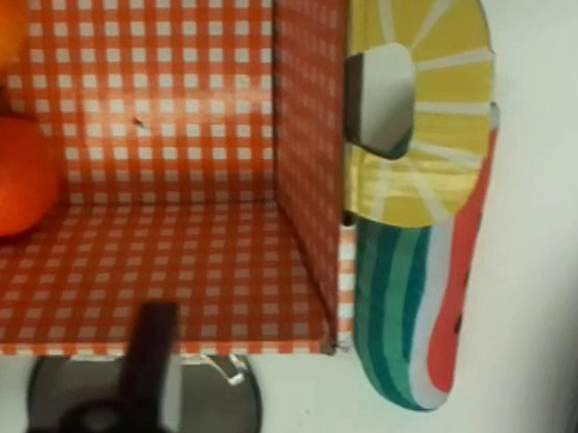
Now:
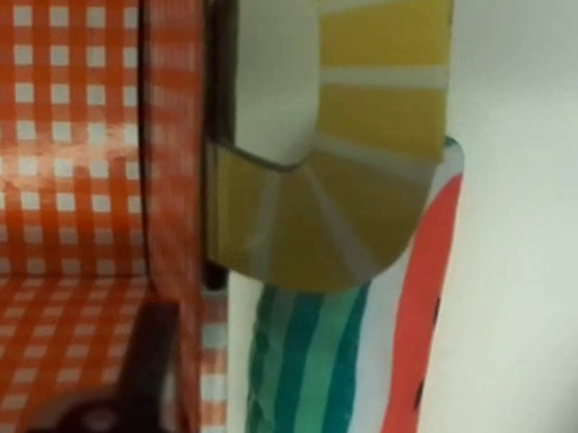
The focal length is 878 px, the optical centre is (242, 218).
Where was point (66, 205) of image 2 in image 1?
[220, 155]
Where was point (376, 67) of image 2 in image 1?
[448, 101]
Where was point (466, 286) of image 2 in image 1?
[502, 200]
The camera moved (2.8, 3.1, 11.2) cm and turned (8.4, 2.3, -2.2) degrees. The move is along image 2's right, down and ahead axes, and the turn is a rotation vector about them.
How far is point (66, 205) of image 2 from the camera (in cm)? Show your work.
In image 1: (220, 155)
Lens distortion: small
Without the rotation = (220, 155) rotated by (-8.4, -2.3, 2.2) degrees = (185, 282)
Shift in x = 185 − 66 = 119 px
Pixels from centre = 185 − 242 = -57 px
Depth = (focal length × move right − pixels from centre × move ahead) ÷ shift = (878 × 2.8 − (-57) × 11.2) ÷ 119 = (2458.4 − (-638.4)) ÷ 119 = 3096.8 ÷ 119 = 26.0 cm
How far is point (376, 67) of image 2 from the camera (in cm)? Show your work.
In image 1: (448, 101)
Lens distortion: small
Without the rotation = (448, 101) rotated by (-8.4, -2.3, 2.2) degrees = (411, 238)
Shift in y = 238 − 67 = 171 px
Pixels from centre = 238 − 218 = 20 px
Depth = (focal length × move down − pixels from centre × move ahead) ÷ shift = (878 × 3.1 − 20 × 11.2) ÷ 171 = (2721.8 − 224) ÷ 171 = 2497.8 ÷ 171 = 14.6 cm
